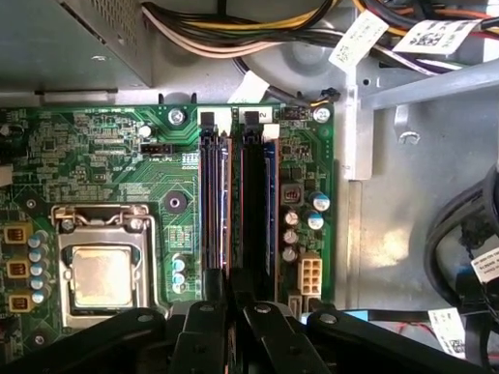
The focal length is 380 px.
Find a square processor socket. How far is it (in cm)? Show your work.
Location: (102, 267)
Opposite edges: (101, 245), (103, 308)
Apparent size = √((103 - 101)² + (308 - 245)²) = 63 px
Actual size ≈ 3.4 cm
Depth = focal length × actual size / apparent size = 380 × 3.4 / 63 = 20.5 cm
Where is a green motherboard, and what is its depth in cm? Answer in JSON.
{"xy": [41, 220], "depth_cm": 19.8}
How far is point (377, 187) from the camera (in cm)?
21.0
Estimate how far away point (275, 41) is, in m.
0.190
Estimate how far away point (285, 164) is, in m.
0.192
